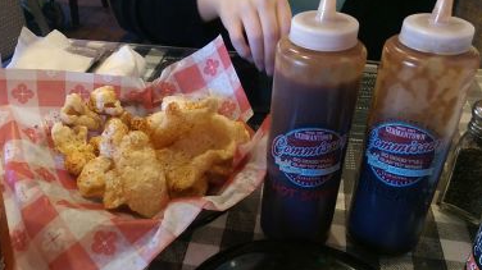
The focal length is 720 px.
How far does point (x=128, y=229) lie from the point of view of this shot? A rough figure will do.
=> About 25 inches
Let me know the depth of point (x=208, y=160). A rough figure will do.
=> About 27 inches
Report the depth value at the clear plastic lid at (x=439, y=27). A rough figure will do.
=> About 22 inches
